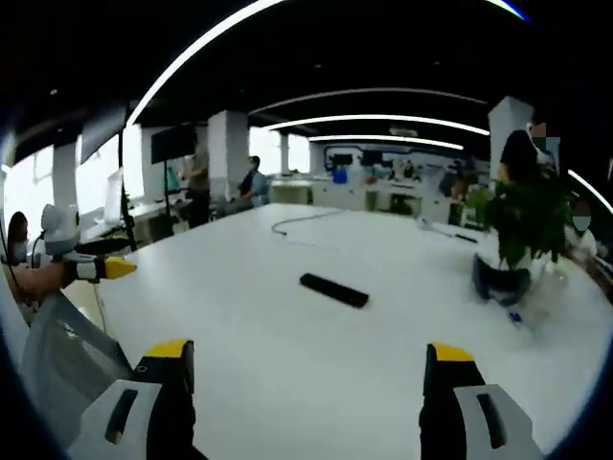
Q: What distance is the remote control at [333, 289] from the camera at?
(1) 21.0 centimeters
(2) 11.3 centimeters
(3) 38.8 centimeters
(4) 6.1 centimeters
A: 3
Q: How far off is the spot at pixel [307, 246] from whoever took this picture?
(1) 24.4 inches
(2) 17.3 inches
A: 1
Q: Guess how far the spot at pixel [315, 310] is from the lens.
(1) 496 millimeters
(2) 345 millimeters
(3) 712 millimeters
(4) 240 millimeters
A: 2
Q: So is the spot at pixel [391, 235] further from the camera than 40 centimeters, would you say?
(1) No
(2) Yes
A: 2
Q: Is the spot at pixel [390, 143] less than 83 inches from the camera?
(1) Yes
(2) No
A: 2
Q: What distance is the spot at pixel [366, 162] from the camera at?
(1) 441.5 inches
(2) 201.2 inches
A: 2
